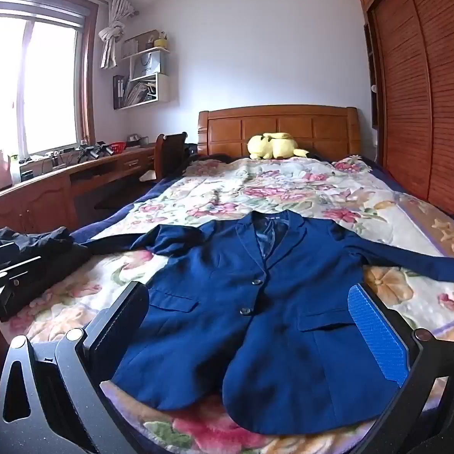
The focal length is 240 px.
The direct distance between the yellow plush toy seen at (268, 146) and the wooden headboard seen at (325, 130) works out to 19.4 inches.
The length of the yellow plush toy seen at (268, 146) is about 13.5 inches.
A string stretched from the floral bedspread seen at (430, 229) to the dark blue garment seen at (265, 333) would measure 20.4 inches.
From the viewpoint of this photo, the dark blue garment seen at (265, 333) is 12.2 inches away.
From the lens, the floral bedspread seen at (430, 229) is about 20.2 inches away.
